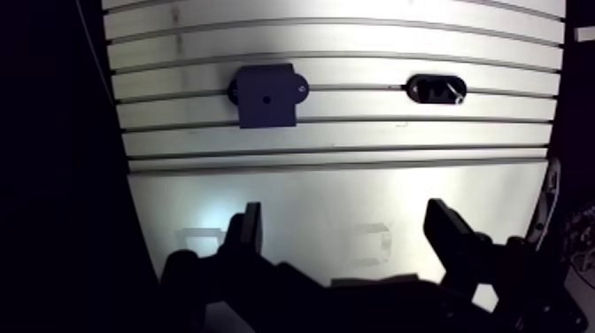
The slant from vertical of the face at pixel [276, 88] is 88 degrees.
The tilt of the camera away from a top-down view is 22 degrees.
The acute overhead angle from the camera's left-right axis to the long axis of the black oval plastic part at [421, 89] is 4 degrees.
